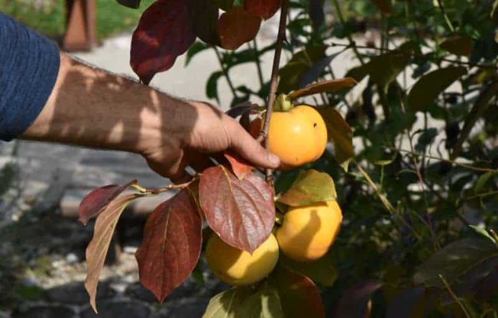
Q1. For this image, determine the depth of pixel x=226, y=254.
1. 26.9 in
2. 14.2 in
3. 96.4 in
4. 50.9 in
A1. 4

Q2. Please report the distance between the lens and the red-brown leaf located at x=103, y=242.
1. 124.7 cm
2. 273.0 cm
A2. 1

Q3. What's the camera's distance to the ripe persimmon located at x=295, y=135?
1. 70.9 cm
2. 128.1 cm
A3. 2

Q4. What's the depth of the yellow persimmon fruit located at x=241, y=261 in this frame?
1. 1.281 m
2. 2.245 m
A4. 1

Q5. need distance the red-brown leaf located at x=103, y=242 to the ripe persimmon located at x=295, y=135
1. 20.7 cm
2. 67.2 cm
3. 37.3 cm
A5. 1

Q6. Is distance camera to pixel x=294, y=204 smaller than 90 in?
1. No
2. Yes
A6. 2

